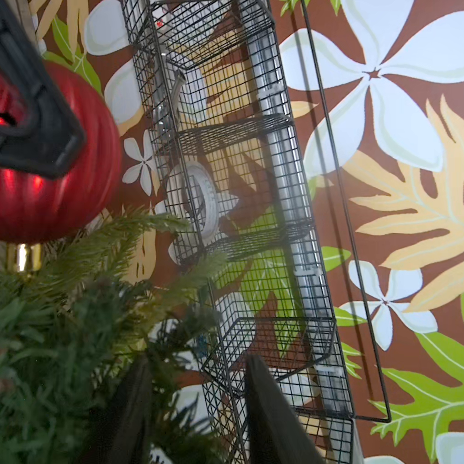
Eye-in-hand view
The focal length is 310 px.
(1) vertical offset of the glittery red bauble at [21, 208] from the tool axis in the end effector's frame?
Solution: 46 mm up.
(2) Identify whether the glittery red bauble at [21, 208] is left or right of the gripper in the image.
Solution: Left.
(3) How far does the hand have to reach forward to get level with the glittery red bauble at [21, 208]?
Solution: Around 14 mm.
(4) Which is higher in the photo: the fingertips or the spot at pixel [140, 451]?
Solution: The fingertips.
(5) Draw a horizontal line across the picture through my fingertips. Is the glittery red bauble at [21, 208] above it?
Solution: Yes.
